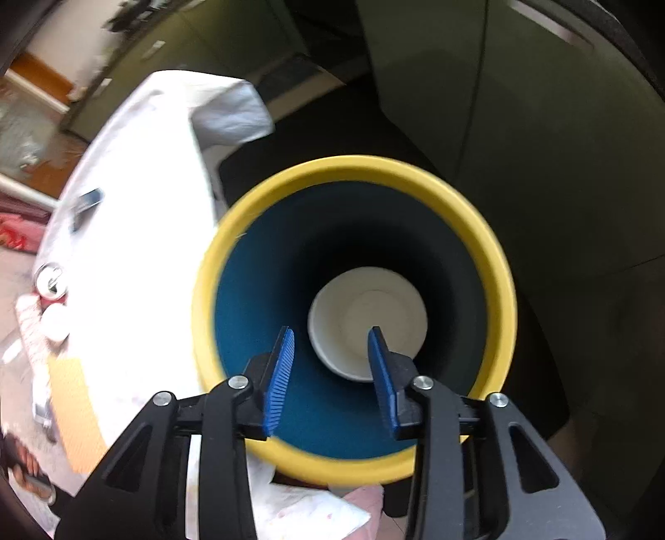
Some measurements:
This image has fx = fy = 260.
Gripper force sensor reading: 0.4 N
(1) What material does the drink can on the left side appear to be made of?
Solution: Metal, likely aluminium.
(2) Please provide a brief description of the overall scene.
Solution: A black gripper with blue-lined fingertips is positioned above a round blue container with a yellow rim, and a white round object lies at the bottom of the container. To the left is a surface draped with a white cloth, with a drink can and other small items near its edge. Dark greenish cabinet-like panels are visible on the right.
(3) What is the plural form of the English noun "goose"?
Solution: The plural form of "goose" is "geese".
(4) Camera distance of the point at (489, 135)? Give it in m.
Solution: 0.380 m.
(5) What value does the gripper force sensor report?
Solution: The gripper force sensor reports 0.4 N.
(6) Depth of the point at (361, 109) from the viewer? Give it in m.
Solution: 0.906 m.
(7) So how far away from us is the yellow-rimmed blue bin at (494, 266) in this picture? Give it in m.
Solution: 0.124 m.
